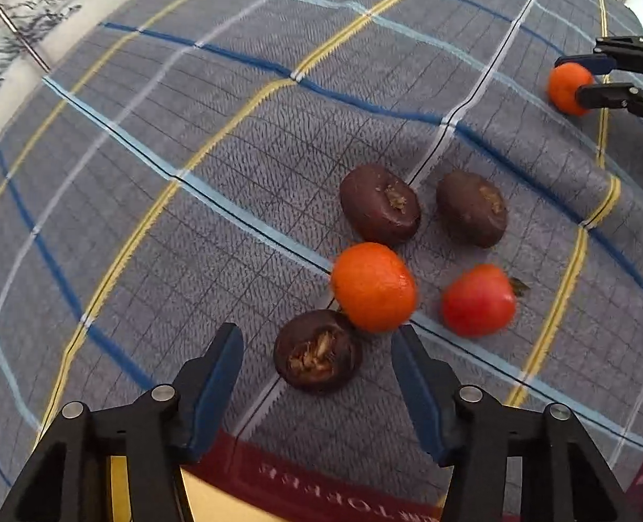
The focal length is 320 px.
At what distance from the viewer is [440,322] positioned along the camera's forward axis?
0.485 ft

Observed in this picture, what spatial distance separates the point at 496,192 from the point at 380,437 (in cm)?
13.2

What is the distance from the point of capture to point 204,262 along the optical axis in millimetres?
161

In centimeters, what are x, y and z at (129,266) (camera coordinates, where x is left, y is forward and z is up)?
(11.1, 16.3, -0.4)

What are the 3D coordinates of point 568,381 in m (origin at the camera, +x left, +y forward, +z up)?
(-0.138, 0.132, -0.069)

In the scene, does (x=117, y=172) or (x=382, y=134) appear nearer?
(x=382, y=134)

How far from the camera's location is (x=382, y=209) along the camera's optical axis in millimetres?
133

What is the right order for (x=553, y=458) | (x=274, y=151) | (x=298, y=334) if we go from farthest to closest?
(x=274, y=151) > (x=298, y=334) > (x=553, y=458)

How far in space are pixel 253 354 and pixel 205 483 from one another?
0.070 metres

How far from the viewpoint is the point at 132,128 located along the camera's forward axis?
0.194 metres

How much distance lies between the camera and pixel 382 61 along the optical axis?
0.194m

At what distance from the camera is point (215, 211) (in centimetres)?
16.6

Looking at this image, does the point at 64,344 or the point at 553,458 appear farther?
the point at 64,344

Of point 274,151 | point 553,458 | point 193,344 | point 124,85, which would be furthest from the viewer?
point 124,85

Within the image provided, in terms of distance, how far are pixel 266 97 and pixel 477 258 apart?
0.525ft

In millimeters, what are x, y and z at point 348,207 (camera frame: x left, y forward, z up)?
(-12, 136, 23)

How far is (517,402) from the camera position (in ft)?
0.438

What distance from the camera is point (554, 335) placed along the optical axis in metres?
0.140

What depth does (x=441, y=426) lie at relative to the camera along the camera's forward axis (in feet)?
0.224

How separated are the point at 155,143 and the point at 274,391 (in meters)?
0.173

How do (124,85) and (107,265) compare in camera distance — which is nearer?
(107,265)

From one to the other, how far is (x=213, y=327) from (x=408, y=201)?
0.112 meters

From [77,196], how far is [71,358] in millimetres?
114
